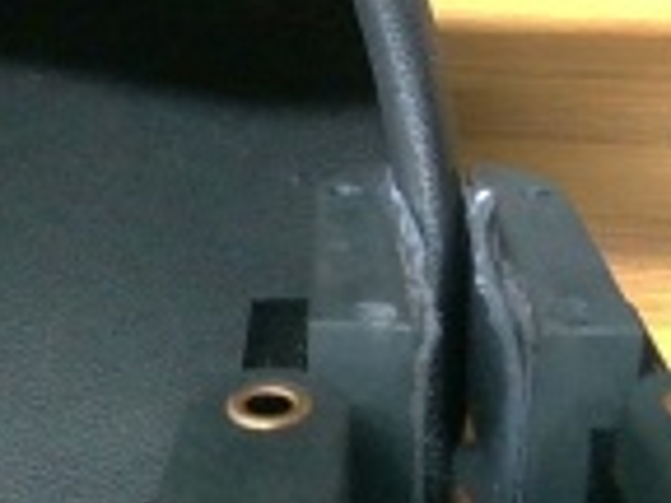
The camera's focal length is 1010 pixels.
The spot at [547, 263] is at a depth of 88 millimeters.
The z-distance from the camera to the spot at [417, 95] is 101 millimeters.
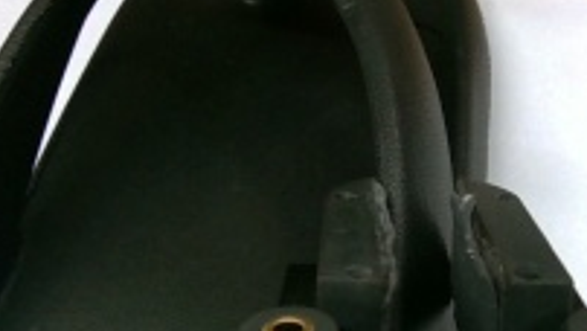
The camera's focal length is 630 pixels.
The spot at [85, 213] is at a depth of 170 millimeters.
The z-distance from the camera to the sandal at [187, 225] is 159 millimeters.
